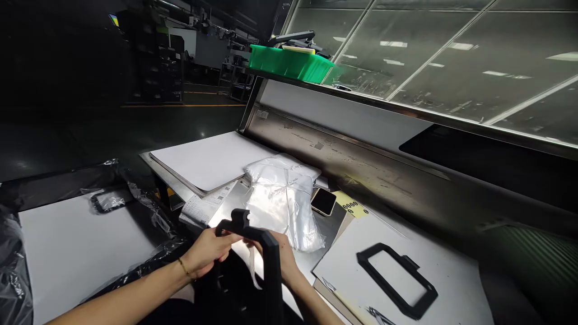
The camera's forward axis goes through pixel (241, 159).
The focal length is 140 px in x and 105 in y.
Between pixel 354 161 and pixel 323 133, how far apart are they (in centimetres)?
19.6

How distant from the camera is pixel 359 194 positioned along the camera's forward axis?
60.6 centimetres

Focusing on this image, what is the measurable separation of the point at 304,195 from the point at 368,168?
320mm

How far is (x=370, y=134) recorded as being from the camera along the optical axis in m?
0.520

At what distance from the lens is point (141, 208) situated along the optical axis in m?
0.630

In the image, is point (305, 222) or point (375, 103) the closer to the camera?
point (375, 103)

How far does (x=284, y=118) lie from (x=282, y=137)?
0.123 m

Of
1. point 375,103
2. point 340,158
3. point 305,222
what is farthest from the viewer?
point 340,158

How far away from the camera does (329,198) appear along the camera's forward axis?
21.35 inches

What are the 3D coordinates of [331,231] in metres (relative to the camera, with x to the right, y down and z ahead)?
(0.271, 0.290, 0.431)

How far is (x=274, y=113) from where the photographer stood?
2.347 ft

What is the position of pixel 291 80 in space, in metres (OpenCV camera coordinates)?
(0.151, -0.320, 0.435)

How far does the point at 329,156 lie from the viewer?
2.072 feet

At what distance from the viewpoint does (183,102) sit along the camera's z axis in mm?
3335

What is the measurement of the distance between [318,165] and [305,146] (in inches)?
5.44

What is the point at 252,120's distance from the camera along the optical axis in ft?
2.635

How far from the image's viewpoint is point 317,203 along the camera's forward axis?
1.643ft

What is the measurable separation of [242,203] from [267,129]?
53.1 centimetres

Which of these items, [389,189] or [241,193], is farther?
[389,189]

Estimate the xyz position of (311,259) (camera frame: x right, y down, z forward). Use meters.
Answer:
(0.174, 0.332, 0.355)

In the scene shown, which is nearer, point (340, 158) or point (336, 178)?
point (340, 158)

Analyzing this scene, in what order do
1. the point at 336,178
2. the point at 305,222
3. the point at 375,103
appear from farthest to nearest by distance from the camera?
the point at 336,178 → the point at 305,222 → the point at 375,103

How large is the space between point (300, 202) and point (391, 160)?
39.8cm
